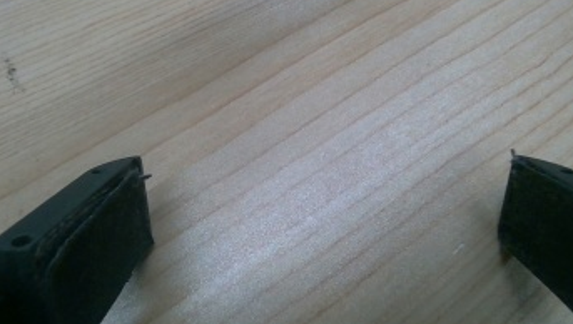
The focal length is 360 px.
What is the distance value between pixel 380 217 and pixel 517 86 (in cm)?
6.3

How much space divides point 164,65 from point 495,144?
104 mm

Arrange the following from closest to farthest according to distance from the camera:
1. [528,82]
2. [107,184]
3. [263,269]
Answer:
[107,184] → [263,269] → [528,82]

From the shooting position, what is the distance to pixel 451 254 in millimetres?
93

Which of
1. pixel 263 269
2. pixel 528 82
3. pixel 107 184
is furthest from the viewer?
pixel 528 82

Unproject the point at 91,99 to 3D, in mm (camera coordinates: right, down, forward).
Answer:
(-61, -19, 110)

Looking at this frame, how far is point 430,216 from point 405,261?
1.4 cm

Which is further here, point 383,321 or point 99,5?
point 99,5

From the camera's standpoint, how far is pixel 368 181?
0.10 metres

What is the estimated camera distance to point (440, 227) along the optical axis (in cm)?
9.6

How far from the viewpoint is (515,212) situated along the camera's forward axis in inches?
3.17

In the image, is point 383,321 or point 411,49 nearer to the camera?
point 383,321

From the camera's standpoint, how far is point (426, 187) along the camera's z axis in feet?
0.33

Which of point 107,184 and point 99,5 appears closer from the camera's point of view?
point 107,184

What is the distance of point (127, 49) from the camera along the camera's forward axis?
0.12 m

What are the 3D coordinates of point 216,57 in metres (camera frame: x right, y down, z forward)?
(-0.023, -0.034, 0.116)

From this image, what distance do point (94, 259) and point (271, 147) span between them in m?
0.05

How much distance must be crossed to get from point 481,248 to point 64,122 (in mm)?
123

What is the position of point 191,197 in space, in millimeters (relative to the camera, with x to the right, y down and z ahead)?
(-26, 10, 99)

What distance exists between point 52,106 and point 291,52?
7.6 centimetres

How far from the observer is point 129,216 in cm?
7.7

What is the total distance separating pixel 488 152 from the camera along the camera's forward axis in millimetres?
104

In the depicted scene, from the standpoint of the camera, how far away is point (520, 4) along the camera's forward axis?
126 millimetres
